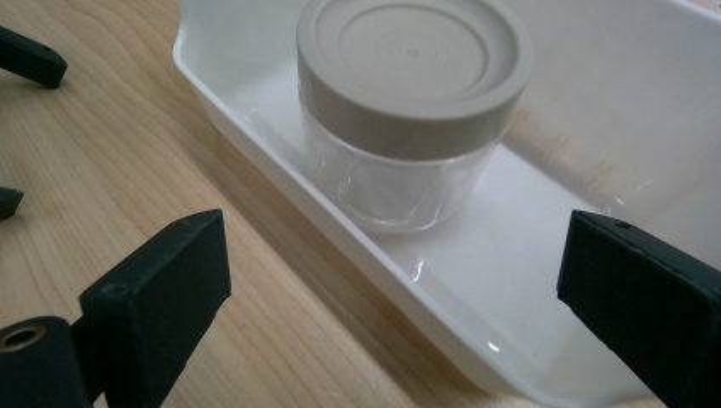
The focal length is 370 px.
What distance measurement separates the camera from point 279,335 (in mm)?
159

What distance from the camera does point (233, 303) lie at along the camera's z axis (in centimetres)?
16.5

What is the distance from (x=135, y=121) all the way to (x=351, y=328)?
175 millimetres

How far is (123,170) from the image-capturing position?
200 mm

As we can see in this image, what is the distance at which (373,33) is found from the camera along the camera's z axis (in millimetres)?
131

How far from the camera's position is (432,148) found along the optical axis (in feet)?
0.369

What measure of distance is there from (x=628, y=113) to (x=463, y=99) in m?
0.112

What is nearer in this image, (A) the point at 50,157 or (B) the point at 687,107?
(B) the point at 687,107

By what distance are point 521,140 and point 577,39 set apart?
5.9cm

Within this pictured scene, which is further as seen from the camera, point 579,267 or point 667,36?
point 667,36

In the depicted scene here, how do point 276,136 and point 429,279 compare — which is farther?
point 276,136

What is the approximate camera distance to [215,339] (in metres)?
0.156

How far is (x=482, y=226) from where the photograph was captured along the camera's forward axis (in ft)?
0.619

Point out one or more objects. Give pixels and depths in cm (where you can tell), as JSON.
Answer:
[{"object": "beige screw lid", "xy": [414, 109], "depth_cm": 10.5}, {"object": "white tray", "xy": [281, 160]}]

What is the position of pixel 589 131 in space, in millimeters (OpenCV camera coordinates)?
(117, -37, 188)

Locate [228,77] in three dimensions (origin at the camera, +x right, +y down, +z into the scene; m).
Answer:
(-0.077, -0.074, 0.217)

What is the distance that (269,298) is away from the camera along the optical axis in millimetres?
167

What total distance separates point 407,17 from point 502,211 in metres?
0.110
